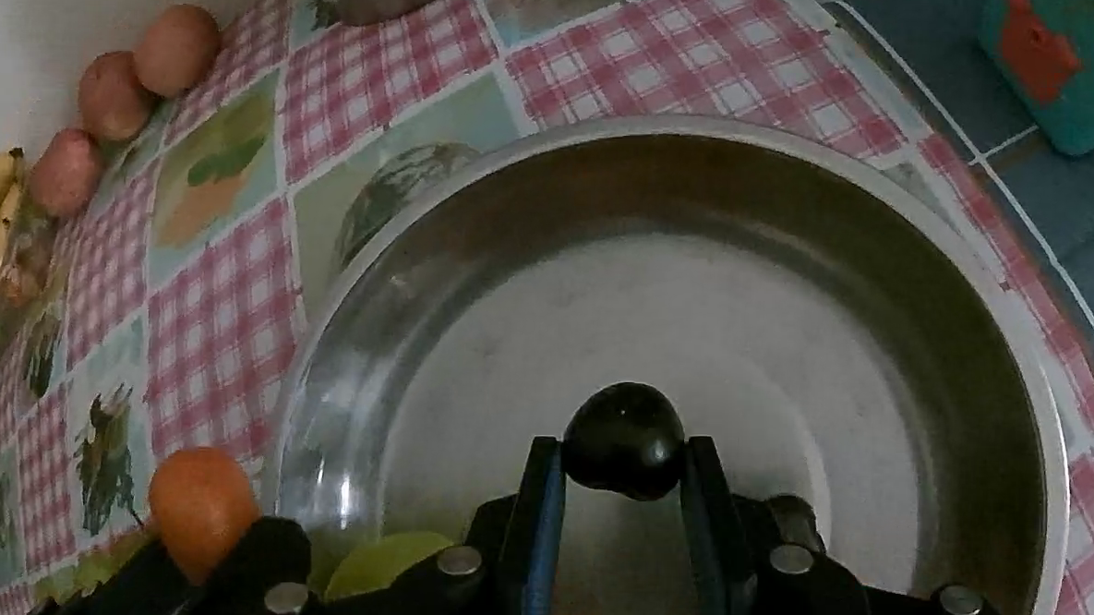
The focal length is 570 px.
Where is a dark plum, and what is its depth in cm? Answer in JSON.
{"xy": [626, 443], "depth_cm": 11.0}
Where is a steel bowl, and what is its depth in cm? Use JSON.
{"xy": [989, 358], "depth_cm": 12.4}
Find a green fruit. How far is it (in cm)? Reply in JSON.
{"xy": [384, 561], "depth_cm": 13.8}
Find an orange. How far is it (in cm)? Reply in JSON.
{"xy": [199, 511], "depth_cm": 9.7}
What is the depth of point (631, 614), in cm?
14.7
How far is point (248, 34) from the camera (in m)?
0.32
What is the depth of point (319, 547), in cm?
15.4
